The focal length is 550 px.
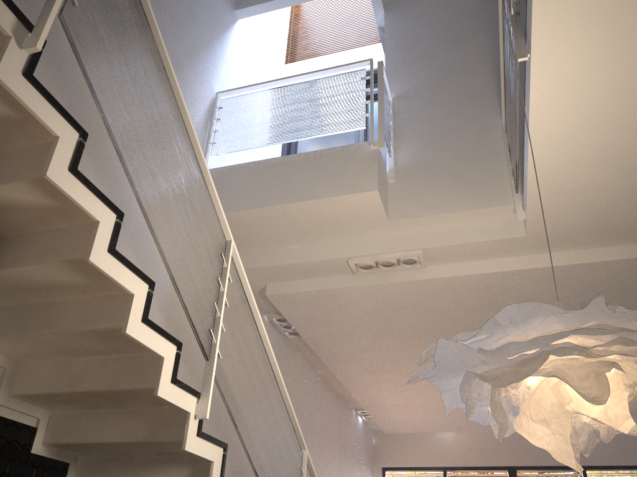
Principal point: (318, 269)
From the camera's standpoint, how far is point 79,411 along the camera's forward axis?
9.37 ft

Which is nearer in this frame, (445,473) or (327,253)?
(327,253)

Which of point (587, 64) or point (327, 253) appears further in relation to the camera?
point (327, 253)

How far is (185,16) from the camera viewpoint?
4920 millimetres

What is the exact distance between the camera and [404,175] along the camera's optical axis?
4.81 metres

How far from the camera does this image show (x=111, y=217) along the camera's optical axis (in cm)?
219

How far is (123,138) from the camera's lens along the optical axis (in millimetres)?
2234

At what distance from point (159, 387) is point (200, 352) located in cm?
218

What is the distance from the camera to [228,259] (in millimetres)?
3024

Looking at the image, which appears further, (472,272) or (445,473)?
(445,473)

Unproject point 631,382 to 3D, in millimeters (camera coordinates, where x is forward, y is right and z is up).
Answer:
(1818, 1034, -375)

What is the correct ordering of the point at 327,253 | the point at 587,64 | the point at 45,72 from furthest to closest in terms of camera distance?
1. the point at 327,253
2. the point at 45,72
3. the point at 587,64

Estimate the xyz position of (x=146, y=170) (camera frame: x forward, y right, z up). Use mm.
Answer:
(2369, -740, 423)

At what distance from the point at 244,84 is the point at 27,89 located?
14.8ft

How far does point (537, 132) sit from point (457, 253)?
1.48 m

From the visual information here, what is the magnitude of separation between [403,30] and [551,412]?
490 centimetres

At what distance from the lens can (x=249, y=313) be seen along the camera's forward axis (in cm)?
324

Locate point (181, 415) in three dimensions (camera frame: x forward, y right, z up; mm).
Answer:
(2666, -661, -713)

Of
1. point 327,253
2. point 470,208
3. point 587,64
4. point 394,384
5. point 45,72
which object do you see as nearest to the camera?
point 587,64

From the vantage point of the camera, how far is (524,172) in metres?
3.91

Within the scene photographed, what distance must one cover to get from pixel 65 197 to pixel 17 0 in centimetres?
170

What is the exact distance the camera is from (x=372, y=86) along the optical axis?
4730mm

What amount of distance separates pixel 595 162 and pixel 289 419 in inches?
103
